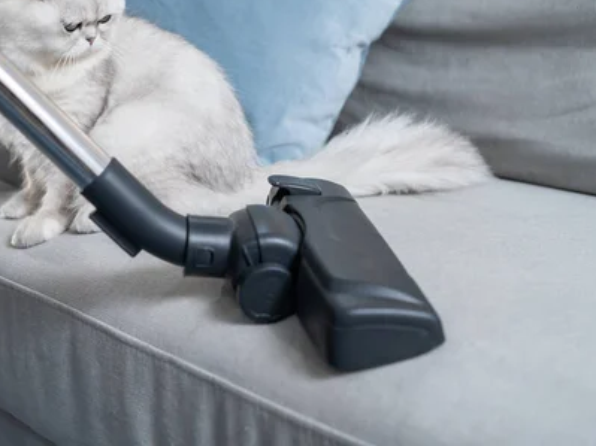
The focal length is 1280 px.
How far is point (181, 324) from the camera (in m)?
1.292
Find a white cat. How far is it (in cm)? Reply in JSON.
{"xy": [162, 102], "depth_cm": 157.3}
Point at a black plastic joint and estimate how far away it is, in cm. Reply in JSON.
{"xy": [136, 215], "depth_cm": 125.5}
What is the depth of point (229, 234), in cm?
128.1
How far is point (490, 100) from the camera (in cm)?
178.2
